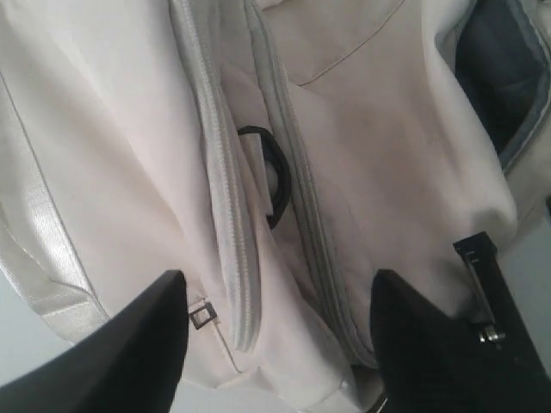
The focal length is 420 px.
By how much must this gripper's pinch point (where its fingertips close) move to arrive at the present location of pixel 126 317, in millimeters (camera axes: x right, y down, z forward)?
(-33, -4, -29)

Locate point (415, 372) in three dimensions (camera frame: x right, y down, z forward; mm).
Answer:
(29, 38, 88)

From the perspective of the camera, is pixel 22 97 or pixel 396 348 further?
pixel 22 97

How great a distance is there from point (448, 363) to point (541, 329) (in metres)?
0.418

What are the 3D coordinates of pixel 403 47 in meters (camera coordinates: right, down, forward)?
(0.106, -0.115, 0.351)

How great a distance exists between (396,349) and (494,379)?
0.032m

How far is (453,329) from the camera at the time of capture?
3.37 inches

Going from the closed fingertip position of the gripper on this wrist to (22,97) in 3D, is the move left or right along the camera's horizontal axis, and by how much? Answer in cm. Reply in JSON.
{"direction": "left", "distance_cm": 14.2}

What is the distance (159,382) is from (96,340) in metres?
0.020

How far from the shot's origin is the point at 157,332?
0.092 metres

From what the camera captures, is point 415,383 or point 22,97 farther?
point 22,97

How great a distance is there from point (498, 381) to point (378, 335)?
0.155ft

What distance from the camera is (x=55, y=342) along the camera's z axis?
0.257 m

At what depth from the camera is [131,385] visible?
78 mm

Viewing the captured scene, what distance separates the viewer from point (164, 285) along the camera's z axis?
10.5 centimetres

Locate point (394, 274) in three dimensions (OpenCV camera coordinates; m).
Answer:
(0.031, 0.022, 0.109)

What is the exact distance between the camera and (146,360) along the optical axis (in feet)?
0.283

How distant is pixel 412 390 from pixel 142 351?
5.6 centimetres

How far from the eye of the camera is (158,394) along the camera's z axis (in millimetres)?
95

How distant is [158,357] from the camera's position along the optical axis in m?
0.094

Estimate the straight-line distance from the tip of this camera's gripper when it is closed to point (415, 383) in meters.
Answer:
0.043

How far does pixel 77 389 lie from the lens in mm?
64

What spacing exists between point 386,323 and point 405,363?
1.3 centimetres
